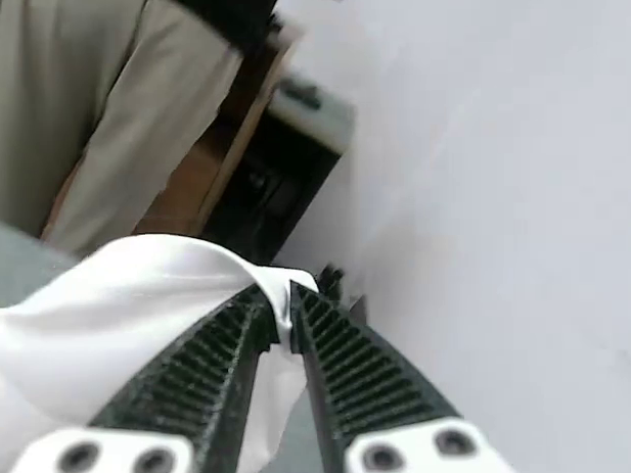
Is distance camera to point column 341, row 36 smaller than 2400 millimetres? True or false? true
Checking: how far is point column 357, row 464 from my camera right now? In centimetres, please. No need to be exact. 7 centimetres
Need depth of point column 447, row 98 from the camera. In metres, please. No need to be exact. 1.14 metres
